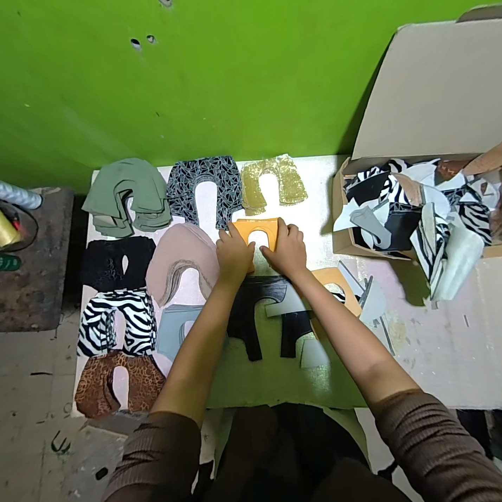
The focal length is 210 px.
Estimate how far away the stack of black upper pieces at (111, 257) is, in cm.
52.3
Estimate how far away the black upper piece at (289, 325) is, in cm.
49.8
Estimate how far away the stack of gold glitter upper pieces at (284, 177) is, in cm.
54.5
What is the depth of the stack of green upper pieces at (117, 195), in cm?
52.2
